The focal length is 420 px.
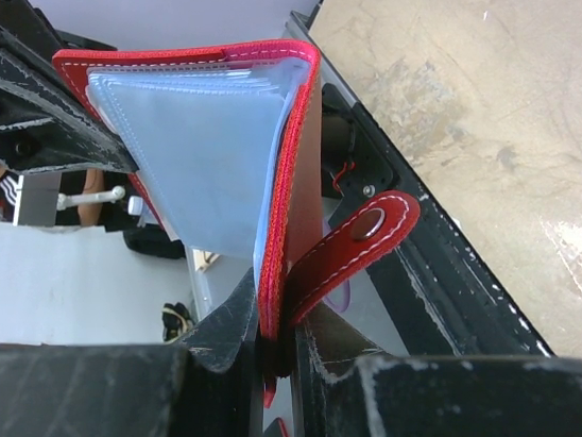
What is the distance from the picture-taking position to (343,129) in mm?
480

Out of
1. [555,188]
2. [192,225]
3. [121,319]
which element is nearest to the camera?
[192,225]

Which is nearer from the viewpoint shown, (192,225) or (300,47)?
(300,47)

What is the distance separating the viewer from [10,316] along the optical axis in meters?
2.277

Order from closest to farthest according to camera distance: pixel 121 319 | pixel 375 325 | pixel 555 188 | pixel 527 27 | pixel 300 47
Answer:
pixel 300 47, pixel 555 188, pixel 527 27, pixel 375 325, pixel 121 319

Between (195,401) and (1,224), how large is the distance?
125.46 inches

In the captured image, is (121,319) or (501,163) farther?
(121,319)

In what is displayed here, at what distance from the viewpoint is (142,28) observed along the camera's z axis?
61.5 cm

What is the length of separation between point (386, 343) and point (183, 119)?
35.3 cm

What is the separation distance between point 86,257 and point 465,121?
283.9 cm

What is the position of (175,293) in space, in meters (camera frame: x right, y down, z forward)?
(-0.797, 0.521, 2.861)

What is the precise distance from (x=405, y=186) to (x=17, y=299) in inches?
103.08

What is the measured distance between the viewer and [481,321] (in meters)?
0.339

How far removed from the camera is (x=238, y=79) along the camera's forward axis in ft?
0.405

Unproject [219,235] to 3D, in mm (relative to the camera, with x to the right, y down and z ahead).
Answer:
(-30, 7, 173)

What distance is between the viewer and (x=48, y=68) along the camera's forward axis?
15.0 centimetres

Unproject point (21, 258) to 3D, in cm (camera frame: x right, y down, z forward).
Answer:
(-167.4, 25.0, 253.0)

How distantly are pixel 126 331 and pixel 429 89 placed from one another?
2.537m

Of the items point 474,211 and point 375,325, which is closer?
point 474,211

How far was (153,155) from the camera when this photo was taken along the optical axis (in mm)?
146

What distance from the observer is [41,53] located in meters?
0.152

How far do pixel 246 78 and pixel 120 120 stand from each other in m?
0.046

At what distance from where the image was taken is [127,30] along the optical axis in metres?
0.611
